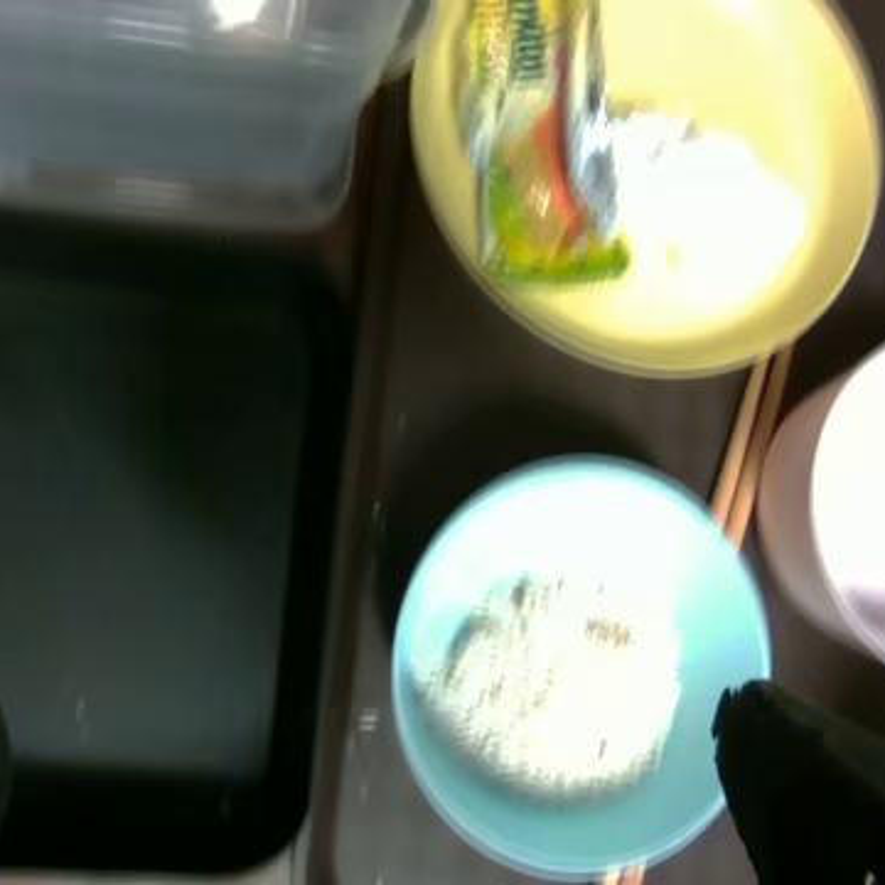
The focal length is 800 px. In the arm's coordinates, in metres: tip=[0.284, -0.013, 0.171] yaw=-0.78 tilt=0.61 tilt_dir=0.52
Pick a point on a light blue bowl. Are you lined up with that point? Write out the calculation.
Light blue bowl: pixel (583, 515)
Spot straight below the gripper: (257, 612)
Gap right in the picture ≈ 0.112 m
Gap up in the picture ≈ 0.033 m
Picture right, in the arm's axes = (cos(yaw), sin(yaw)) = (cos(-0.78), sin(-0.78)) = (0.711, -0.703)
Picture up, in the arm's axes = (-sin(yaw), cos(yaw)) = (0.703, 0.711)
Move = gap right × picture right + gap up × picture up = 0.112 × (0.711, -0.703) + 0.033 × (0.703, 0.711) = (0.103, -0.055) m
Goal = tip + move = (0.284, -0.013) + (0.103, -0.055) = (0.387, -0.068) m
Distance to move = √(0.103² + (-0.055)²) = 0.117 m
Lined up (within 0.02 m)? 0.117 ≥ 0.02, so no
